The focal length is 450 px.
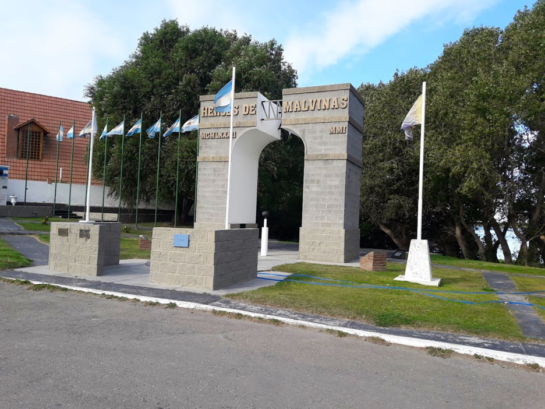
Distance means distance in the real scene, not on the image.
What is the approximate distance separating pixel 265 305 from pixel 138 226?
79.7ft

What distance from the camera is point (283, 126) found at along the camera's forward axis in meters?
18.0

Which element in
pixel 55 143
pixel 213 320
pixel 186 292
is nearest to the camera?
pixel 213 320

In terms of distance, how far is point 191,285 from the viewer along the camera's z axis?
9.87m

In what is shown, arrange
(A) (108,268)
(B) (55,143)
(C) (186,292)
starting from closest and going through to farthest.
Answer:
1. (C) (186,292)
2. (A) (108,268)
3. (B) (55,143)

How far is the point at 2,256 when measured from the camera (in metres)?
13.0

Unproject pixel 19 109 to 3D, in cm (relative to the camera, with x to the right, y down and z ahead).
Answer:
(-1889, -707, 3357)

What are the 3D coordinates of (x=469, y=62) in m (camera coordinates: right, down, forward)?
(10.21, -7.37, 23.39)

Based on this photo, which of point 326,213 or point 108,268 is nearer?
point 108,268

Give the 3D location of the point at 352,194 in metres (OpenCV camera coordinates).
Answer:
(3.18, -0.38, 17.88)

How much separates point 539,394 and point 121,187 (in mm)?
29550

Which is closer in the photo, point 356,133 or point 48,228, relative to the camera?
point 356,133

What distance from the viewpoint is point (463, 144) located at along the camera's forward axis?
21.7 m

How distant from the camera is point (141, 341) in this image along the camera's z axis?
594cm

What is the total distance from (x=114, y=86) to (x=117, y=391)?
1152 inches

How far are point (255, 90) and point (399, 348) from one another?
897 inches

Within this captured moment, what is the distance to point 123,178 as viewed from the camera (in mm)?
30628

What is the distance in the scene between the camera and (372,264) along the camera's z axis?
1444 centimetres

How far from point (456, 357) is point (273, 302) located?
360 centimetres

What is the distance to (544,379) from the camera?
5.26 meters

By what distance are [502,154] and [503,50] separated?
219 inches

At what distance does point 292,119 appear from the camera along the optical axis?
1775 centimetres

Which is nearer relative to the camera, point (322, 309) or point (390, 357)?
point (390, 357)
